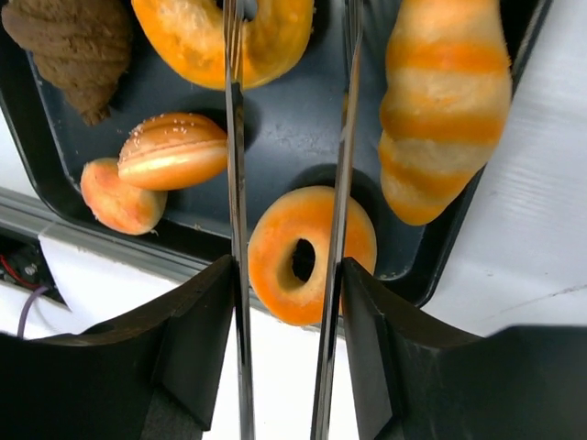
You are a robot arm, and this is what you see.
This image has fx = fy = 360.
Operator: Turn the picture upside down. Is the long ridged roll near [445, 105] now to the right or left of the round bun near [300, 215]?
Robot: Left.
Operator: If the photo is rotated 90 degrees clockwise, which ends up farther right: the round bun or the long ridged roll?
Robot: The long ridged roll.
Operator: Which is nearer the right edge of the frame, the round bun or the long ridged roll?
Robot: The long ridged roll.
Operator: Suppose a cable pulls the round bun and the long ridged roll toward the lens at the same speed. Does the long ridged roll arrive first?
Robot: Yes.
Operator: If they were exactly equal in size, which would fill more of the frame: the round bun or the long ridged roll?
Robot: The long ridged roll.
